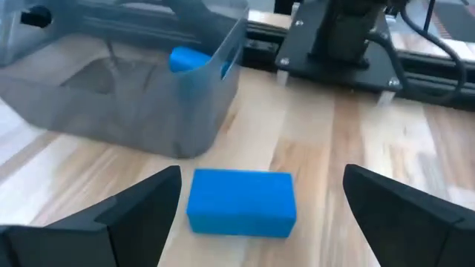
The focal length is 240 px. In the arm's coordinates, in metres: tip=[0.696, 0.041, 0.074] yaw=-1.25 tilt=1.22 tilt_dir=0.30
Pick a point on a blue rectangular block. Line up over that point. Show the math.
Blue rectangular block: at (241, 202)
Spot straight below the gripper: (257, 215)
Gap right in the picture: about -0.008 m
Gap up in the picture: about 0.007 m
Picture right, in the arm's axes = (cos(yaw), sin(yaw)) = (cos(-1.25), sin(-1.25)) = (0.315, -0.949)
Picture up, in the arm's axes = (-sin(yaw), cos(yaw)) = (0.949, 0.315)
Move = gap right * picture right + gap up * picture up = -0.008 * (0.315, -0.949) + 0.007 * (0.949, 0.315) = (0.004, 0.010) m
New position = tip + move = (0.696, 0.041) + (0.004, 0.010) = (0.700, 0.051) m
Length of the move = sqrt(0.004^2 + 0.010^2) = 0.011 m
Lined up before moving (within 0.02 m)? 0.011 < 0.02, so yes
